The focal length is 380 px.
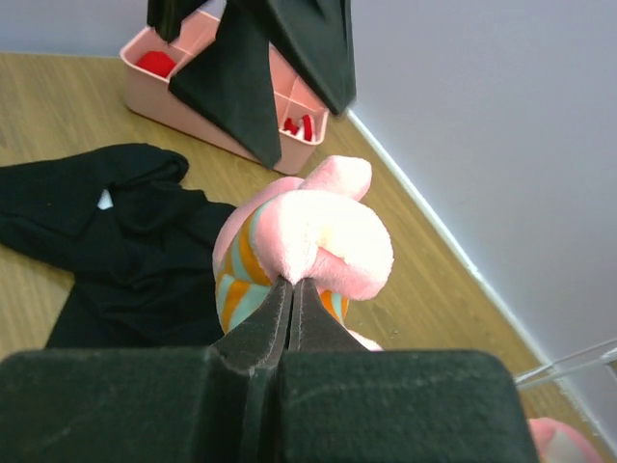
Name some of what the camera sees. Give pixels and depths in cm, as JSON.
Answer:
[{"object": "black garment", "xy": [116, 241], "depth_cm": 39.2}]

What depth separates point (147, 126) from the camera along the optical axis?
56.5 centimetres

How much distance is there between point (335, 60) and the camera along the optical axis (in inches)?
5.87

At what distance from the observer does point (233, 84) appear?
221 mm

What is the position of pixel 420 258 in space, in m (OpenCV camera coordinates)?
(0.188, 0.042, 0.647)

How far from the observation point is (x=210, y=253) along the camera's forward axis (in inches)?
18.62

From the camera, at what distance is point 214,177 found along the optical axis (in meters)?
0.562

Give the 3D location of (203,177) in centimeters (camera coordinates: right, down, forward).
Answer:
(-15.7, -8.1, 55.3)

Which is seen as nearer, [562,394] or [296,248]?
[296,248]

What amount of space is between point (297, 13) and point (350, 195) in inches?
3.24

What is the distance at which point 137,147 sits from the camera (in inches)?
18.13

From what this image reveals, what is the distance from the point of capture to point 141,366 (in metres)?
0.034

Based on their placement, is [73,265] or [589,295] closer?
[73,265]

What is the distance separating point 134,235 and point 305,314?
37.5 cm

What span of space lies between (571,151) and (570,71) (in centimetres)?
11.2

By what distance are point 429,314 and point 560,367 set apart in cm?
25.3

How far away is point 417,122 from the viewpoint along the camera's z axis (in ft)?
2.395

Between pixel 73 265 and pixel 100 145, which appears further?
pixel 100 145
